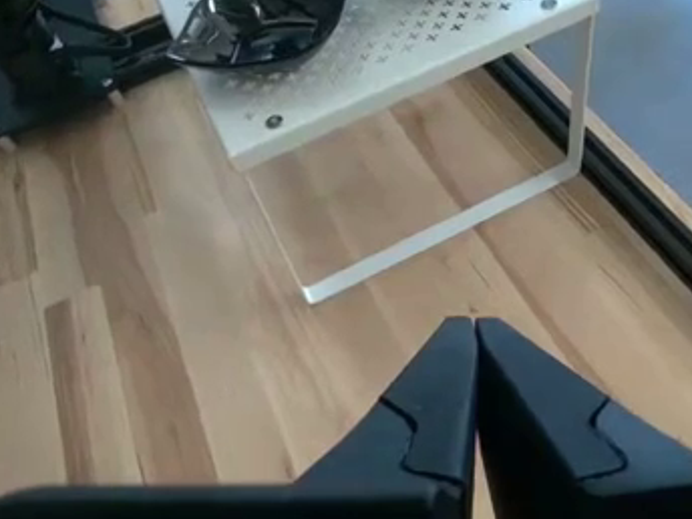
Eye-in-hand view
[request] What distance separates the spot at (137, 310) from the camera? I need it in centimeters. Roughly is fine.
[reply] 50 cm
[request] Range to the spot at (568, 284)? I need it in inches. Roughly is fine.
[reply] 17 in
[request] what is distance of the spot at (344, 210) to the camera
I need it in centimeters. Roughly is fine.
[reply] 51 cm
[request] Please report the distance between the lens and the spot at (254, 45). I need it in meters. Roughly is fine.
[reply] 0.35 m
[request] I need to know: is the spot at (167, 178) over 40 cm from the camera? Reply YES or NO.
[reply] YES
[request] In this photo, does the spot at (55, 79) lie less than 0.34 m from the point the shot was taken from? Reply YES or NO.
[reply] NO
